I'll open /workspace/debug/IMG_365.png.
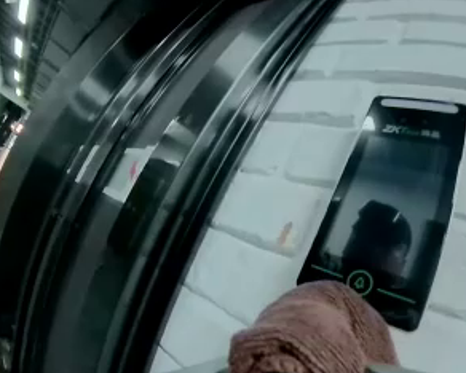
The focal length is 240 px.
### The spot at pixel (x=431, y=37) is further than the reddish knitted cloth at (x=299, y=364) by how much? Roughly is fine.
135 mm

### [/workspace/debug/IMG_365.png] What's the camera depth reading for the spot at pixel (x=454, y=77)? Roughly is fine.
157 mm

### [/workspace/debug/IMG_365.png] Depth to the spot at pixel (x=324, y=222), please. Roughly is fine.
137 mm

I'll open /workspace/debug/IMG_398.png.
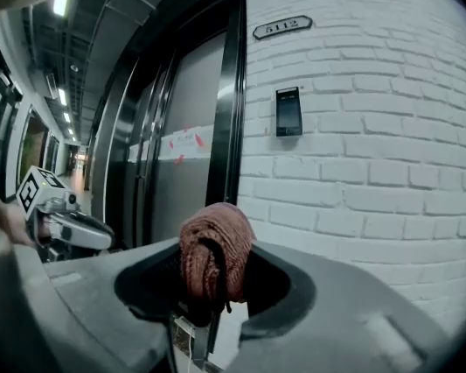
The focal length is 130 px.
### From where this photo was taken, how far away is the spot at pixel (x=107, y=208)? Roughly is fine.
1371 mm

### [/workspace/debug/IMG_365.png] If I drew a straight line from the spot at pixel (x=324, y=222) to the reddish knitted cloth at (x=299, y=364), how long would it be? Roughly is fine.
93 mm

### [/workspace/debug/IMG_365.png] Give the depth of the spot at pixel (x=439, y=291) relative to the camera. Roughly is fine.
96 mm

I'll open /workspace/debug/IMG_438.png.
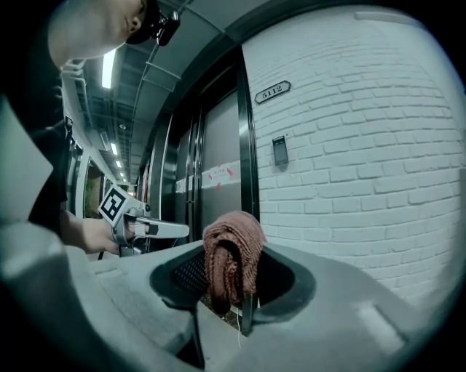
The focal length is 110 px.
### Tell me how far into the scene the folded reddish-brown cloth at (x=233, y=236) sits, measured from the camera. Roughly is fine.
68 mm

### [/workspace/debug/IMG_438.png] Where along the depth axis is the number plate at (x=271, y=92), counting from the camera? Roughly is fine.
594 mm

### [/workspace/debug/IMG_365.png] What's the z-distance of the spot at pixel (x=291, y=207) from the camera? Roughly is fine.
188 mm

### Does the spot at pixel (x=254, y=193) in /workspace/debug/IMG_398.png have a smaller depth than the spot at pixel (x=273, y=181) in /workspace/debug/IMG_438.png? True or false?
true

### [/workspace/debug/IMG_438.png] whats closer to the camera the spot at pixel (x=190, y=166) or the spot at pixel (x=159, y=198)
the spot at pixel (x=190, y=166)

